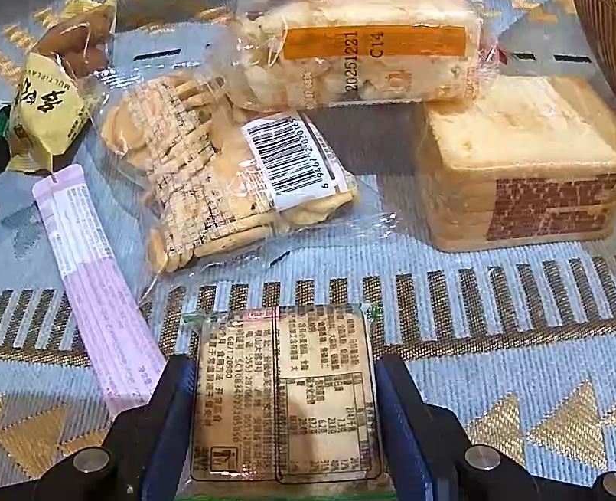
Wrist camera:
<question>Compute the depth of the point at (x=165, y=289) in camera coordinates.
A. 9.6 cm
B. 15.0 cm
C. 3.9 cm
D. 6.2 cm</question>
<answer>B</answer>
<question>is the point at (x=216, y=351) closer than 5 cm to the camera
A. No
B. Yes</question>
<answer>A</answer>
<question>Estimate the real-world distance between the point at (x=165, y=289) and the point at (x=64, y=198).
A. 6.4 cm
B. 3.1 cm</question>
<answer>A</answer>
